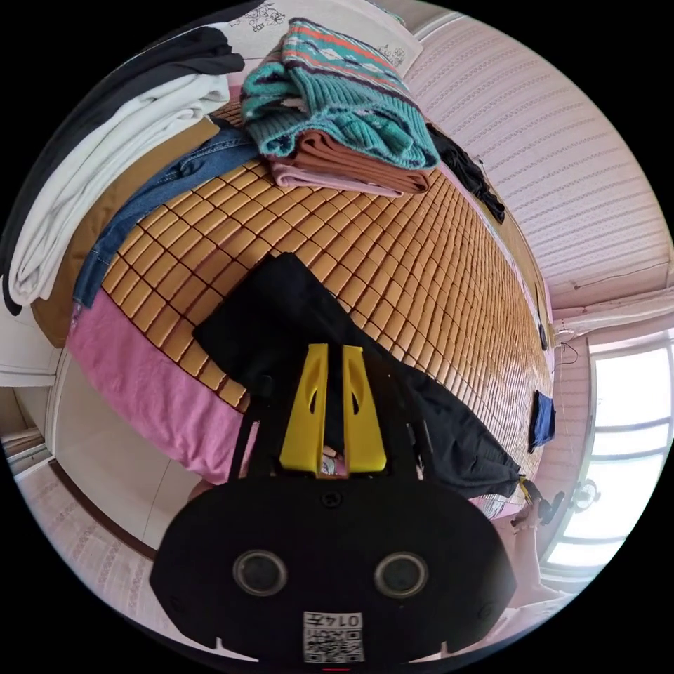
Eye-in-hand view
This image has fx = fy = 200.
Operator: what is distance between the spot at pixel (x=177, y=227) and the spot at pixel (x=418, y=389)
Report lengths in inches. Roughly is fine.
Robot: 16 inches
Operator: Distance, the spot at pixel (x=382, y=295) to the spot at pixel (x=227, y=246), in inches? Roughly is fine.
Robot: 9 inches
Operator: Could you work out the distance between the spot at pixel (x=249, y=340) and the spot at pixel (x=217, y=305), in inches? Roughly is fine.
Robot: 2 inches
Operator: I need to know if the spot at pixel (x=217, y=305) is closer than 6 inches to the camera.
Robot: nope
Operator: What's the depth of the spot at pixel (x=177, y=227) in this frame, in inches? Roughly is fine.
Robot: 7 inches
